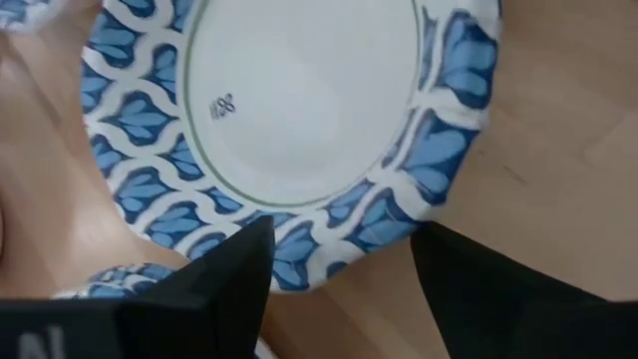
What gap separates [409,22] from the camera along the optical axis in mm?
123

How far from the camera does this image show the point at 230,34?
0.168 m

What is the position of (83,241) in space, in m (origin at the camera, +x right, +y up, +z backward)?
(-0.173, -0.046, -0.235)

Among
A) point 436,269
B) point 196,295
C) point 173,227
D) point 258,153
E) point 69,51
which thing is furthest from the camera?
point 69,51

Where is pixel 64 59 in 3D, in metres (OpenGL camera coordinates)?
(-0.193, 0.091, -0.243)

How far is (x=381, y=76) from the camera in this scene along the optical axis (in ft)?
0.436

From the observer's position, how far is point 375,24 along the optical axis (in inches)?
5.20

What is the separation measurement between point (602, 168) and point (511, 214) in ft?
0.098

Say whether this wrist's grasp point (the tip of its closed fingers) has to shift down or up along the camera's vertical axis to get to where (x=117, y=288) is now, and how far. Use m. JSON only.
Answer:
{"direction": "down", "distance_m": 0.025}

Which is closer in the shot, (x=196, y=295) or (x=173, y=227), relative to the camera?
(x=196, y=295)

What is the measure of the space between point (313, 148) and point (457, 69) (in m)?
0.074

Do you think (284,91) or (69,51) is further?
(69,51)

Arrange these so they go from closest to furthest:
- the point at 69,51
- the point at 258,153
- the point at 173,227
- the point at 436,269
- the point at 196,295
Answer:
the point at 196,295, the point at 436,269, the point at 173,227, the point at 258,153, the point at 69,51

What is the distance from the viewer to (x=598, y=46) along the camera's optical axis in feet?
0.334

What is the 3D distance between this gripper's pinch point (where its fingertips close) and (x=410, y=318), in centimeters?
5.1

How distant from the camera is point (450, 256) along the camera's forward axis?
83 mm

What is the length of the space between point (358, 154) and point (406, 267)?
1.98 inches

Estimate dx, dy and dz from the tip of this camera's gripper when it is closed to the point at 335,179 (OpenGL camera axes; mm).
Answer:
(-3, 18, -32)

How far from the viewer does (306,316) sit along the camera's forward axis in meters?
0.152

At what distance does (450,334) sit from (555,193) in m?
0.062

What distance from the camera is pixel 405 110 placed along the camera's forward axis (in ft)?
0.412

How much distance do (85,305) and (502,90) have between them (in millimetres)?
129

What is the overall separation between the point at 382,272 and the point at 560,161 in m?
0.076

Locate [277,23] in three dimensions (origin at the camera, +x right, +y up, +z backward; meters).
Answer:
(-0.020, 0.075, -0.156)

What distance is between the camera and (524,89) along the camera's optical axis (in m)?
0.111

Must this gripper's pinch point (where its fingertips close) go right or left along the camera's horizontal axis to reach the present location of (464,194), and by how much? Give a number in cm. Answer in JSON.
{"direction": "right", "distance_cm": 4.4}

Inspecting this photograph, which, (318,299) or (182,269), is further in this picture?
(318,299)
